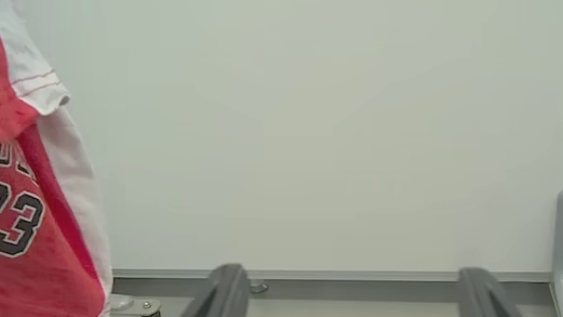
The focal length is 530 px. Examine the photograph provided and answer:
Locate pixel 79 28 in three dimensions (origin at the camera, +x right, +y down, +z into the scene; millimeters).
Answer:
(-334, -211, 953)

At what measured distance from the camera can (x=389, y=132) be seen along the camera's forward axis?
0.86 m

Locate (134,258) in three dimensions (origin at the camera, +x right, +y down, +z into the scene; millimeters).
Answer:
(-297, 204, 1087)

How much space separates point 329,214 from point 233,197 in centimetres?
17.8

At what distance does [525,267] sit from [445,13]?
0.44m

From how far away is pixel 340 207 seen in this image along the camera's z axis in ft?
3.02

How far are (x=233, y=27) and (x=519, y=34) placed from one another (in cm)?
42.9

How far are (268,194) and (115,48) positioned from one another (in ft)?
1.16

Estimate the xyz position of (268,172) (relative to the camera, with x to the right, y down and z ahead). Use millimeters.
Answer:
(-22, 27, 941)

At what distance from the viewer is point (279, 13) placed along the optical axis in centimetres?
84.9

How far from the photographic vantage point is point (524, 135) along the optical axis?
0.80 meters

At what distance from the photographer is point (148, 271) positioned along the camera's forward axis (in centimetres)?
108.8

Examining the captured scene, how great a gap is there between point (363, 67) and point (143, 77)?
14.81 inches

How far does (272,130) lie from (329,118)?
10.0cm

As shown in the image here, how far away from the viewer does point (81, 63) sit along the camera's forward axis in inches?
38.29

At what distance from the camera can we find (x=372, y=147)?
2.863 ft

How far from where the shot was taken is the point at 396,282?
103.3cm

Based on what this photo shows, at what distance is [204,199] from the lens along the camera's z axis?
3.267 ft
